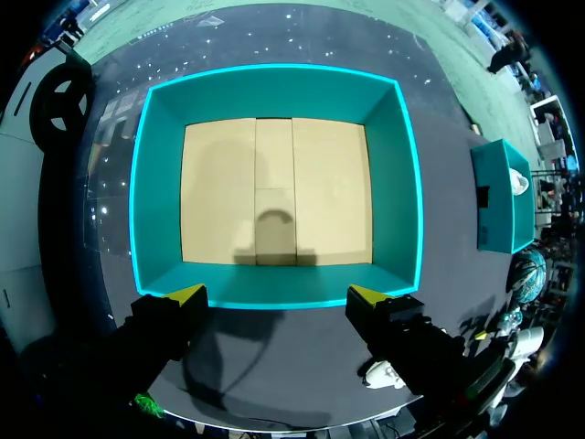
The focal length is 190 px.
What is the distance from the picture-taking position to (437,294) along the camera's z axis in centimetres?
34.7

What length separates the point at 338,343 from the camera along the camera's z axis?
0.339m

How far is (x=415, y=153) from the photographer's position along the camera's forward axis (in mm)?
200

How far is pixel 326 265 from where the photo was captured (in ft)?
1.083

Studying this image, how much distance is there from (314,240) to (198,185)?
0.230 m

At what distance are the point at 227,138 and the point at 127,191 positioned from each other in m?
0.257

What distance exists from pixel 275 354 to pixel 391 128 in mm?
469

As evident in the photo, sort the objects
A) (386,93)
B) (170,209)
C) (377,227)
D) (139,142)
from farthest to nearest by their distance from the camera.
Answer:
1. (377,227)
2. (170,209)
3. (386,93)
4. (139,142)

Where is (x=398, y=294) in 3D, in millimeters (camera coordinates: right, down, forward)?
(139, 93, 198)

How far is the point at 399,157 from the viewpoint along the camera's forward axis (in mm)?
231

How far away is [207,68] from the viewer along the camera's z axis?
0.318 meters

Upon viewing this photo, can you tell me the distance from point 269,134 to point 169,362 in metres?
0.587

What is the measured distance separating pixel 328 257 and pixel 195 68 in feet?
1.689

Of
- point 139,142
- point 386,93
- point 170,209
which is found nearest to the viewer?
point 139,142

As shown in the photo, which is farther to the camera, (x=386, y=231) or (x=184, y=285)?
(x=386, y=231)

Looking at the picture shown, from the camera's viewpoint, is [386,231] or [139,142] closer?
[139,142]

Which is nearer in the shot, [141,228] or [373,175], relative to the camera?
[141,228]

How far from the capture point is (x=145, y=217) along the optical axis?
0.218 m

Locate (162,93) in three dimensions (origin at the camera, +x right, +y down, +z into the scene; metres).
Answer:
(-0.186, -0.189, 0.201)

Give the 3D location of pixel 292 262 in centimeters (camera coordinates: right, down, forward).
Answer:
(1.1, 7.6, 32.8)

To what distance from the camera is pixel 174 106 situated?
0.244 m

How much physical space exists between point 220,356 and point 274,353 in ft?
0.401

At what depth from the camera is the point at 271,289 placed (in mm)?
231
